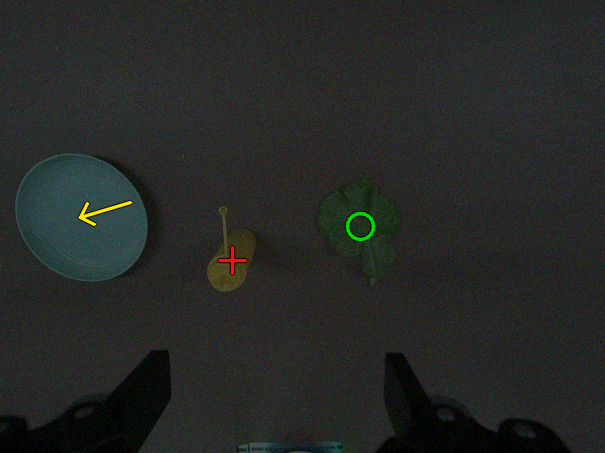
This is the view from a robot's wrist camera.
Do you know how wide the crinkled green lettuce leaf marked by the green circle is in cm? 14.3 centimeters.
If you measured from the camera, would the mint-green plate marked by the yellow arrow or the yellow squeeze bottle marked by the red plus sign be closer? The yellow squeeze bottle.
